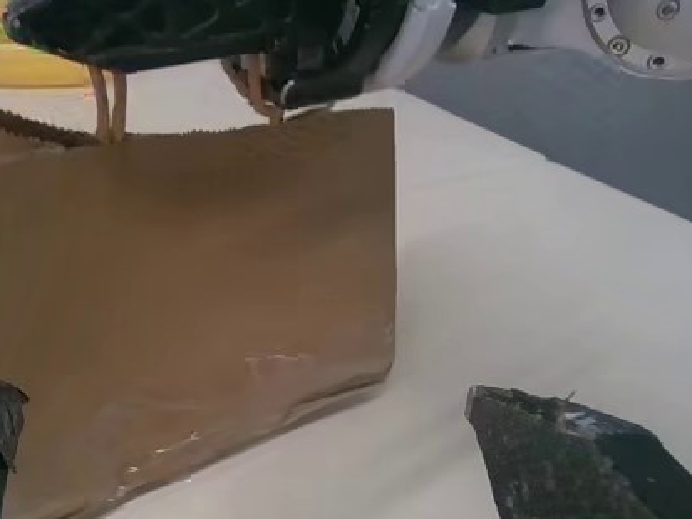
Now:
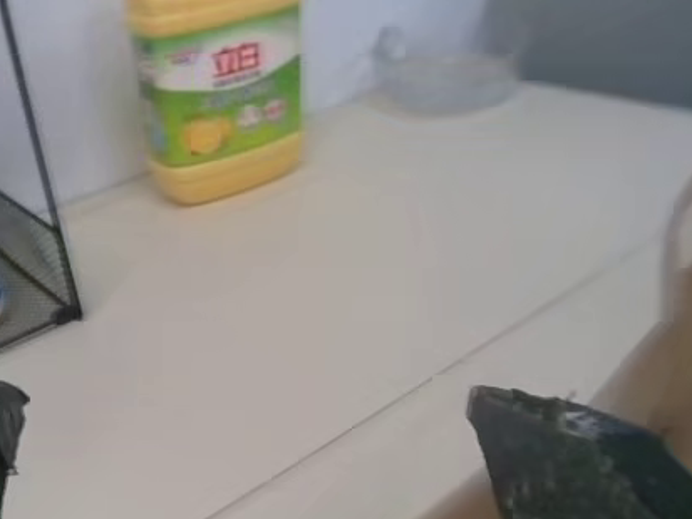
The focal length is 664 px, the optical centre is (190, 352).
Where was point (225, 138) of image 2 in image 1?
hidden
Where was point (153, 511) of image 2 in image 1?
out of view
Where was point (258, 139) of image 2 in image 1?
hidden
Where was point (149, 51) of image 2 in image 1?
out of view
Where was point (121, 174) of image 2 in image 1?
out of view
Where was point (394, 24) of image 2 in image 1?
out of view
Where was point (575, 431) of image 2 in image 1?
on the gripper
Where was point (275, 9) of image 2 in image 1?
out of view
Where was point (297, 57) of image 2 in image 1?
out of view
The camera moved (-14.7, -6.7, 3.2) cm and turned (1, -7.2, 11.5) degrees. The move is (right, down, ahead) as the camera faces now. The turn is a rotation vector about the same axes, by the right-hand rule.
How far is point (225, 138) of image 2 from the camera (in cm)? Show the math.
In image 1: hidden, so can't triangulate
Depth by eye ≈ 55.2 cm
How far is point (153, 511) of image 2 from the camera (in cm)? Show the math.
In image 1: out of view, so can't triangulate
Depth by eye ≈ 32.1 cm
